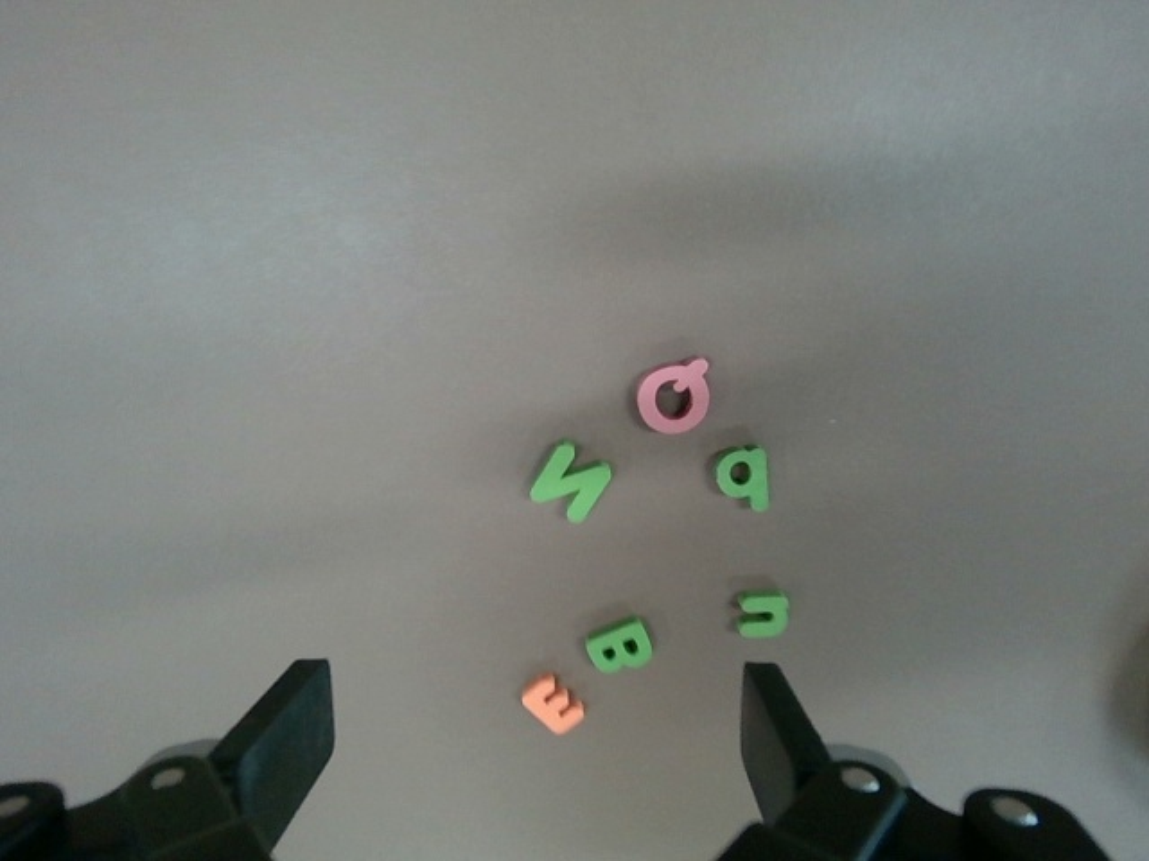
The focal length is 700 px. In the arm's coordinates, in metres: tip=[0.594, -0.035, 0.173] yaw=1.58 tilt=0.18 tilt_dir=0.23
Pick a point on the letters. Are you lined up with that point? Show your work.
Letters: at (573, 481)
Spot straight below the gripper: (543, 475)
Offset right in the image ≈ 0.015 m
Offset up in the image ≈ -0.004 m
Image right, in the arm's axes = (cos(yaw), sin(yaw)) = (cos(1.58), sin(1.58)) = (-0.009, 1.000)
Image up, in the arm's axes = (-sin(yaw), cos(yaw)) = (-1.000, -0.009)
Move = offset right × image right + offset up × image up = 0.015 × (-0.009, 1.000) + (-0.004) × (-1.000, -0.009) = (0.004, 0.015) m
Target = tip + move = (0.594, -0.035) + (0.004, 0.015) = (0.598, -0.020) m
Distance to move = √(0.004² + 0.015²) = 0.016 m
Lined up (within 0.02 m)? 0.016 < 0.02, so yes
